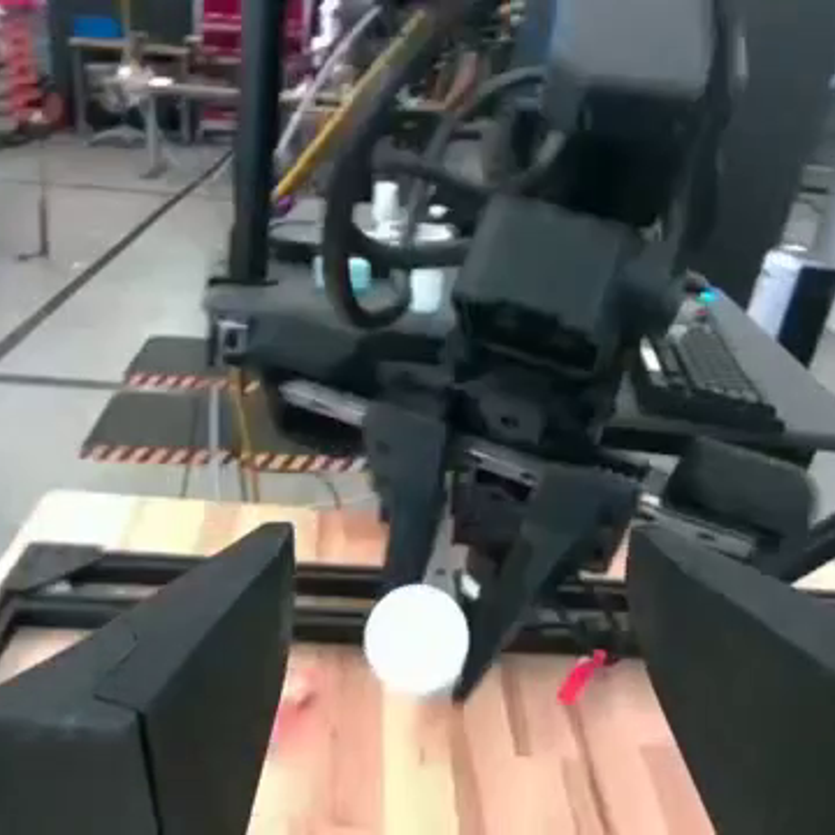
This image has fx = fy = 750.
- Teleop here, how wide is the white cap at column 418, row 636 so I can set the jaws? Measure in centimeters. Roughly is fine.
- roughly 3 cm
